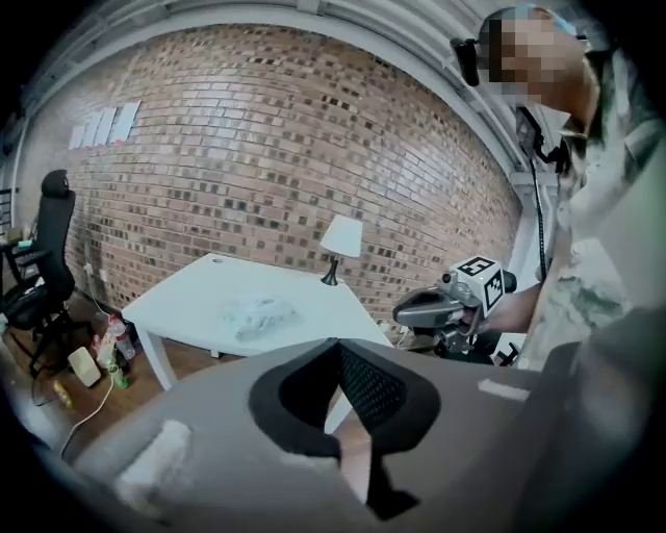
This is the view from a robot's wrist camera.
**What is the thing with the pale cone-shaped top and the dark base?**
It's a table lamp.

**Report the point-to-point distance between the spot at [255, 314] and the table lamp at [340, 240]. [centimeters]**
Roughly 48.5 centimetres

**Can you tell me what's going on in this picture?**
A person holding a gripper device with black-and-white square markers stands by a white table in a room with a brick wall, with a black chair and some clutter on the floor to the left.

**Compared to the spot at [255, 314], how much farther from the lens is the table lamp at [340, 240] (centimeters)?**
Roughly 36.3 centimetres

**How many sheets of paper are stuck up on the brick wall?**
There are four sheets on the wall.

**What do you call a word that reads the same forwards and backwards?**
It's called a palindrome.

